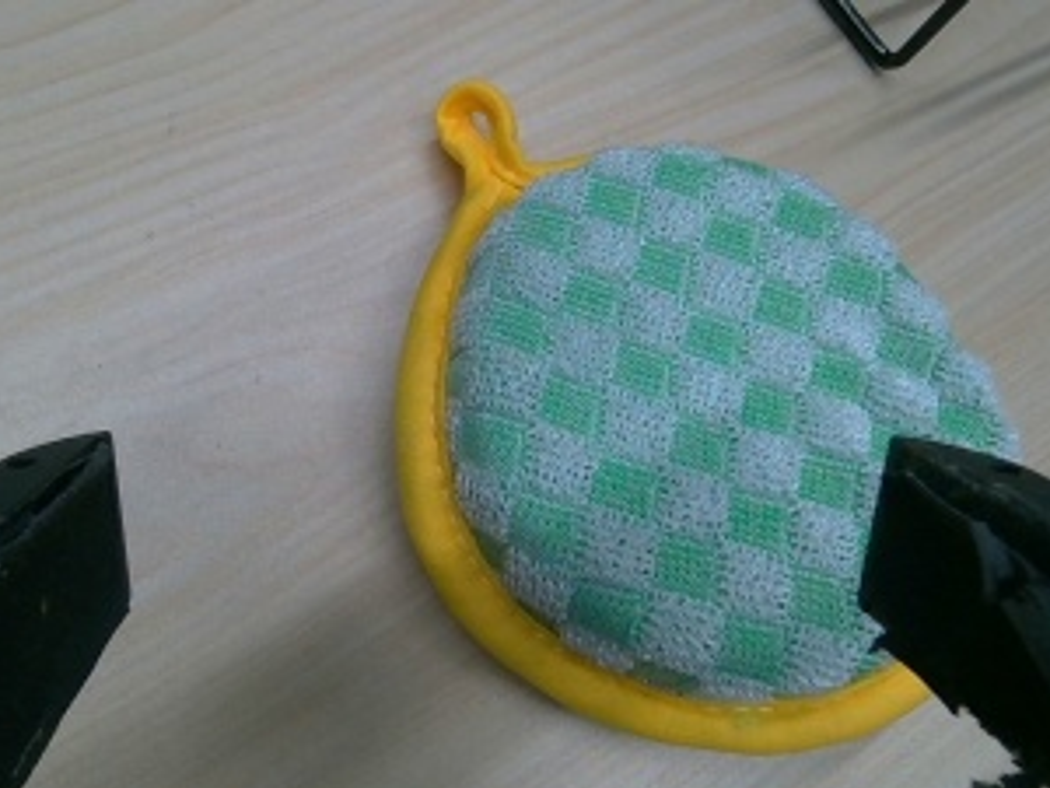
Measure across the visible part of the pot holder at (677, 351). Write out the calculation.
True span ≈ 11.3 cm
Opposite edges: (598, 718), (759, 167)
Apparent span = √((759 - 598)² + (718 - 167)²) = 574 px
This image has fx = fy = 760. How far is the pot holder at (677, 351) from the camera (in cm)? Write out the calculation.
Distance from the camera = focal length × true span / apparent span = 760 × 11.3 / 574 = 15.0 cm
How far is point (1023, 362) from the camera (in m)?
0.185
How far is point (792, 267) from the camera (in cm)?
14.7
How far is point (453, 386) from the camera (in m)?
0.138
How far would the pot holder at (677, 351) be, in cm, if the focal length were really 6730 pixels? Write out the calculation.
Distance from the camera = focal length × true span / apparent span = 6730 × 11.3 / 574 = 132.5 cm
